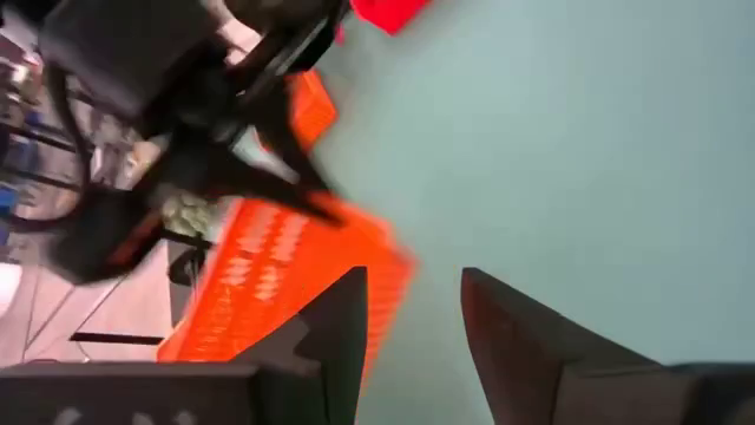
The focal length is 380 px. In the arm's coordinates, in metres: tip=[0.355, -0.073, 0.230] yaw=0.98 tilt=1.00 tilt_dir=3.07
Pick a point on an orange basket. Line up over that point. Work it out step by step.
Orange basket: at (287, 254)
Going straight down, the gripper lands at: (591, 356)
Gap right in the image ≈ -0.123 m
Gap up in the image ≈ 0.052 m
Image right, in the arm's axes = (cos(yaw), sin(yaw)) = (cos(0.98), sin(0.98)) = (0.557, 0.830)
Image up, in the arm's axes = (-sin(yaw), cos(yaw)) = (-0.830, 0.557)
Move = gap right × image right + gap up × image up = -0.123 × (0.557, 0.830) + 0.052 × (-0.830, 0.557) = (-0.112, -0.073) m
Target = tip + move = (0.355, -0.073) + (-0.112, -0.073) = (0.243, -0.146) m
Length of the move = √((-0.112)² + (-0.073)²) = 0.134 m
Lined up before moving (within 0.02 m)? 0.134 ≥ 0.02, so no
